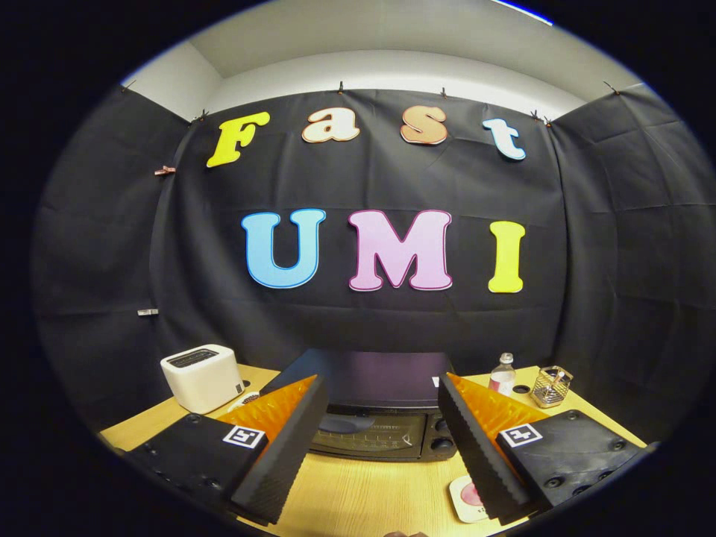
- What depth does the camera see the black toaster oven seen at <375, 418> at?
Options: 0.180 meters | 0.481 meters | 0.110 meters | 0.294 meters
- 0.294 meters
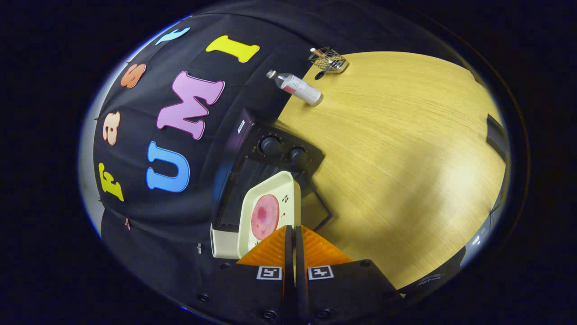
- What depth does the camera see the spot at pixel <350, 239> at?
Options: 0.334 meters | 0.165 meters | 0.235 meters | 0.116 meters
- 0.235 meters
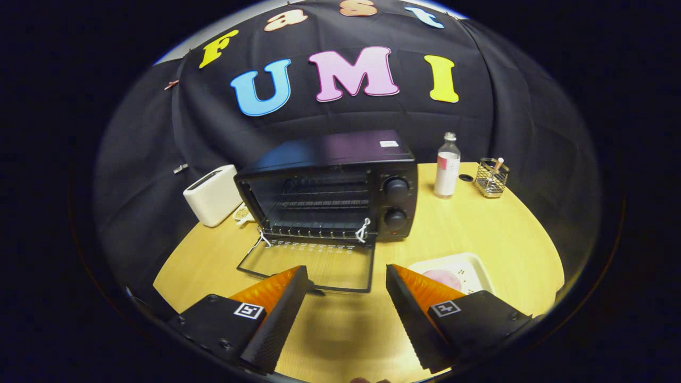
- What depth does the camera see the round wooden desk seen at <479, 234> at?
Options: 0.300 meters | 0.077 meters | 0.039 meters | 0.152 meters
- 0.300 meters
